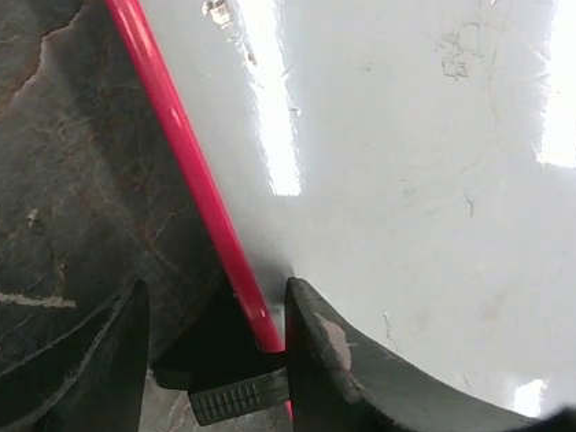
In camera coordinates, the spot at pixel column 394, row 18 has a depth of 12.7 cm.
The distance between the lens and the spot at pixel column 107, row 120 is 13.7 cm.
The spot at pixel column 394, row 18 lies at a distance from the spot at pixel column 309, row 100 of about 2.4 cm.
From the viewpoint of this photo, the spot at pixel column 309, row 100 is 12.9 cm away.
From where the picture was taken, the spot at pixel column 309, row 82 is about 12.7 cm away.
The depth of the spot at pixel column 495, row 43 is 13.8 cm.
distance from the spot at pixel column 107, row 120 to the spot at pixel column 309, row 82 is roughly 4.9 cm
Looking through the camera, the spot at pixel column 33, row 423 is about 6.3 cm away.
